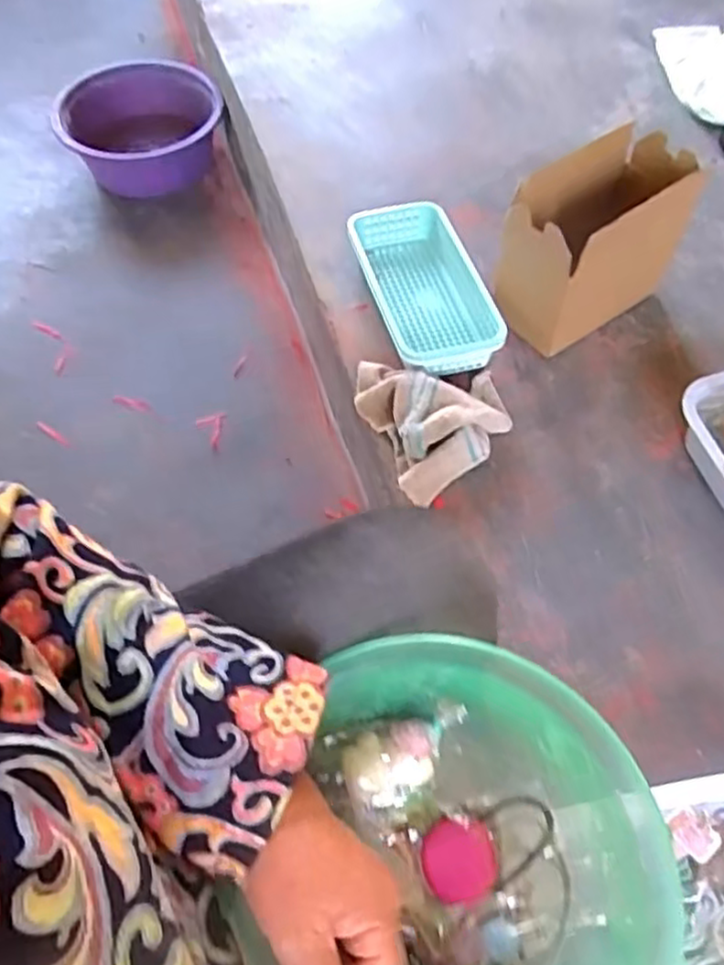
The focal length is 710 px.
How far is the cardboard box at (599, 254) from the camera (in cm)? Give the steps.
Endpoints: (495, 300), (702, 170)
True size ≈ 27.9 cm
Size in pixels = √((702 − 495)² + (300 − 170)²) = 244 px
Depth = focal length × true size ÷ size in pixels = 710 × 27.9 ÷ 244 = 81.2 cm
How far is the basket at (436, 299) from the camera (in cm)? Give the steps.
Endpoints: (392, 205), (466, 372)
True size ≈ 22.6 cm
Size in pixels = √((466 − 392)² + (372 − 205)²) = 183 px
Depth = focal length × true size ÷ size in pixels = 710 × 22.6 ÷ 183 = 87.7 cm
